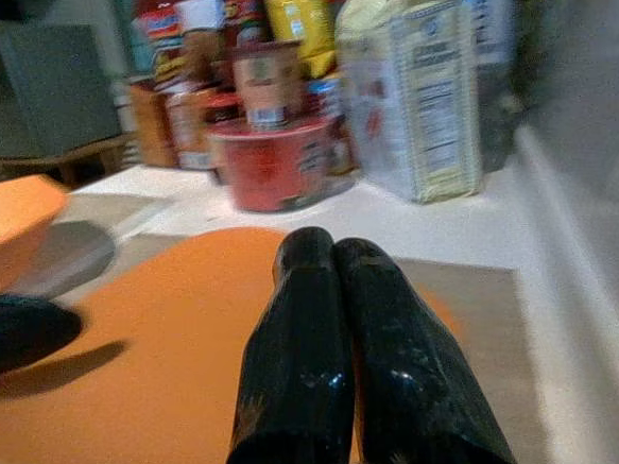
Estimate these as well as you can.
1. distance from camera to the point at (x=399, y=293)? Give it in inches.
2.7
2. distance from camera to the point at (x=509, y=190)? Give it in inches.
16.9
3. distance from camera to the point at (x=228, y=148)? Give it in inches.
16.2
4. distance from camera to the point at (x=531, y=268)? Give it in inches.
11.4
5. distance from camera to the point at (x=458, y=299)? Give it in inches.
10.5
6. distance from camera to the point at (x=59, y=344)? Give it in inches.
8.3
